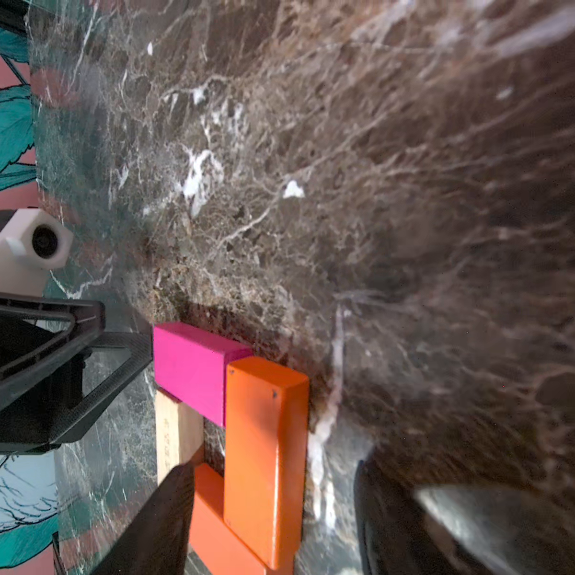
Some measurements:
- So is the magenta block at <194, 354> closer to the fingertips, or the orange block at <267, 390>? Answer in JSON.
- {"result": "orange block"}
